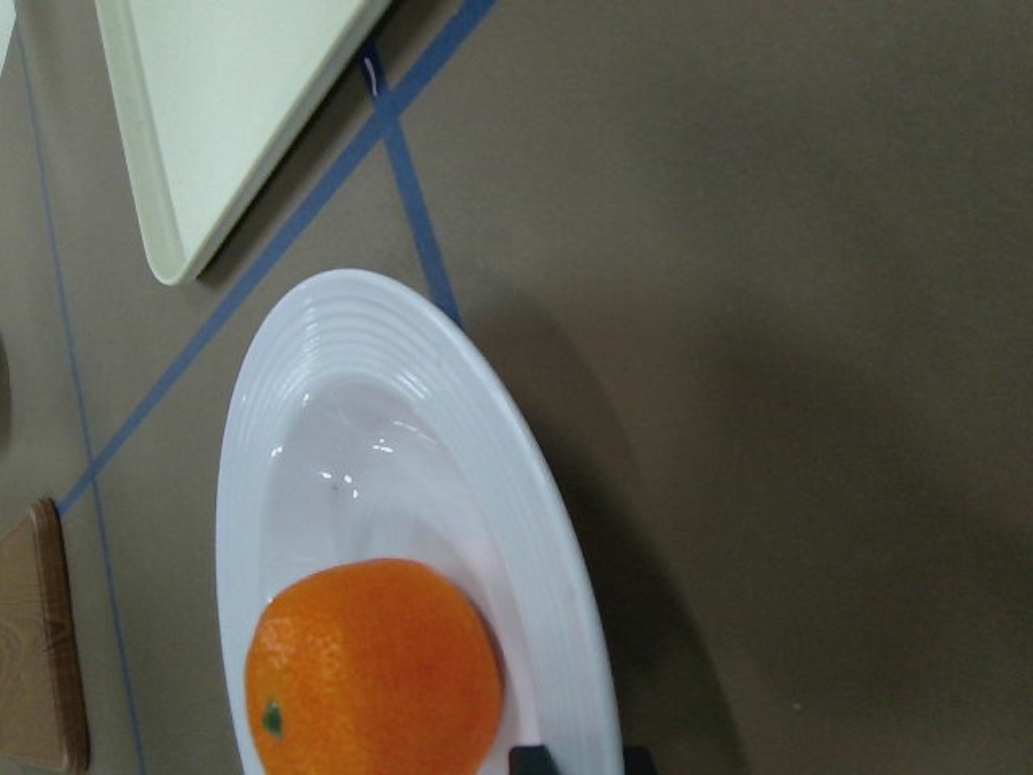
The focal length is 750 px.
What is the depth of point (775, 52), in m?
0.15
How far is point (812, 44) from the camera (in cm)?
14.9
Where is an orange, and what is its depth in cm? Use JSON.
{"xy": [375, 677], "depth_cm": 17.7}
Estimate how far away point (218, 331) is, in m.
0.36
